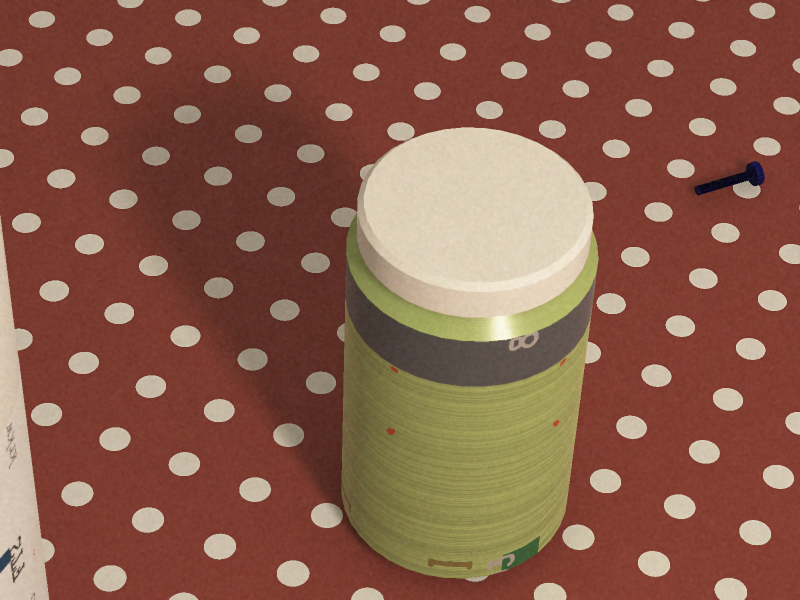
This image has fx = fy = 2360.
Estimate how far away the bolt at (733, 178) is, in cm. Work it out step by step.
Real size ≈ 2.9 cm
Opposite edges: (695, 188), (763, 171)
Size in the image = √((763 − 695)² + (188 − 171)²) = 70 px
Depth = focal length × real size / size in the image = 2360 × 2.9 / 70 = 97.8 cm
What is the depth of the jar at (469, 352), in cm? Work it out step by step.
Real size ≈ 7.6 cm
Opposite edges: (344, 350), (585, 355)
Size in the image = √((585 − 344)² + (355 − 350)²) = 241 px
Depth = focal length × real size / size in the image = 2360 × 7.6 / 241 = 74.4 cm
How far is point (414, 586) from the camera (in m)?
0.792
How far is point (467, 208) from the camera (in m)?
0.715
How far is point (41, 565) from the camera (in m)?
0.696
